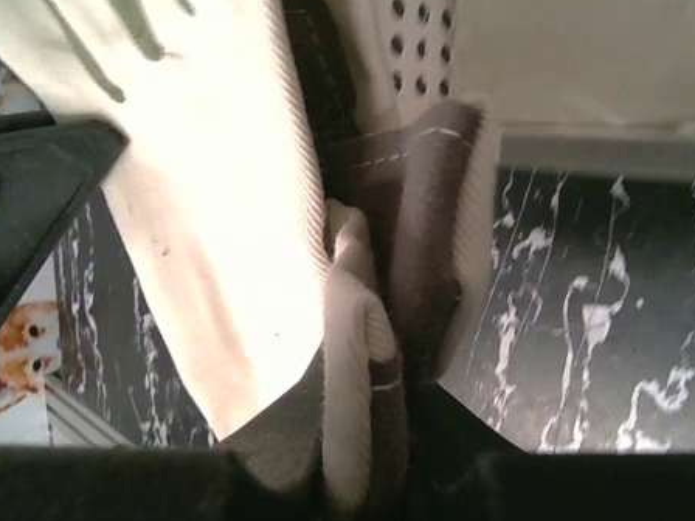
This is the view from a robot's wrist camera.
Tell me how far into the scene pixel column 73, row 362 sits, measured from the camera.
approx. 76.8 centimetres
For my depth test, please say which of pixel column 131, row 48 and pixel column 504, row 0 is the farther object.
pixel column 504, row 0
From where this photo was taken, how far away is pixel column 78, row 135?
approx. 18.4 centimetres
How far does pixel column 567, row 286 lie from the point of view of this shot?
approx. 28.5 centimetres
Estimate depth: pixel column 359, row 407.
approx. 8.5 centimetres
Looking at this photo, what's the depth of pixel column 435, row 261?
approx. 8.9 centimetres
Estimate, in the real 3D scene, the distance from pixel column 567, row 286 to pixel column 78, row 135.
approx. 21.6 centimetres
